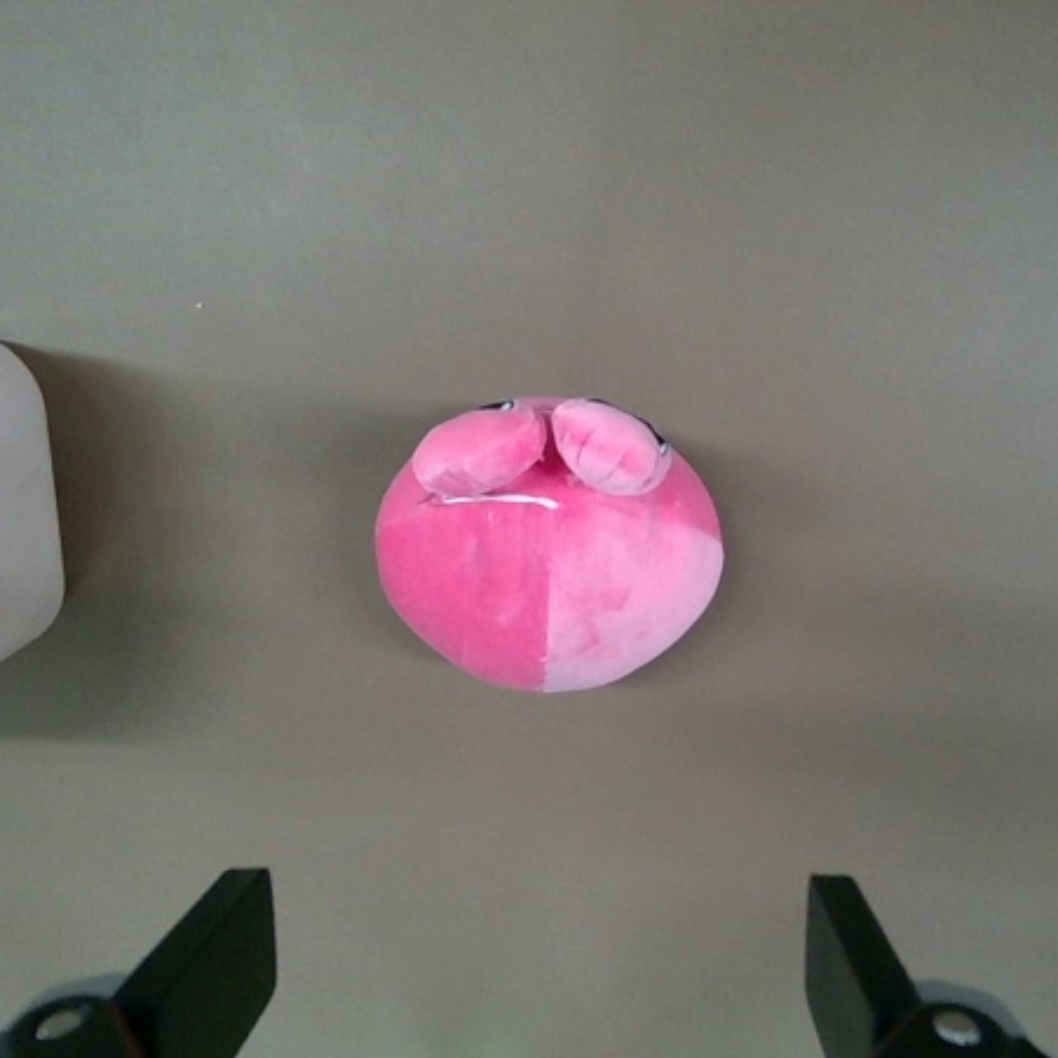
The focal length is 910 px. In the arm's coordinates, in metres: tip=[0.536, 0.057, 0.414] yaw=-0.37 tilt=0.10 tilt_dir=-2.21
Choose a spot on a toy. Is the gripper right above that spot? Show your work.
Toy: at (550, 552)
Going straight down, the gripper lands at: (598, 564)
Offset right in the picture: about -0.022 m
Offset up in the picture: about 0.007 m
Picture right, in the arm's axes = (cos(yaw), sin(yaw)) = (cos(-0.37), sin(-0.37)) = (0.932, -0.362)
Picture up, in the arm's axes = (-sin(yaw), cos(yaw)) = (0.362, 0.932)
Move = offset right * picture right + offset up * picture up = -0.022 * (0.932, -0.362) + 0.007 * (0.362, 0.932) = (-0.018, 0.014) m
New position = tip + move = (0.536, 0.057) + (-0.018, 0.014) = (0.518, 0.071) m
Distance to move = sqrt((-0.018)^2 + 0.014^2) = 0.023 m
Lined up (within 0.02 m)? 0.023 >= 0.02, so no
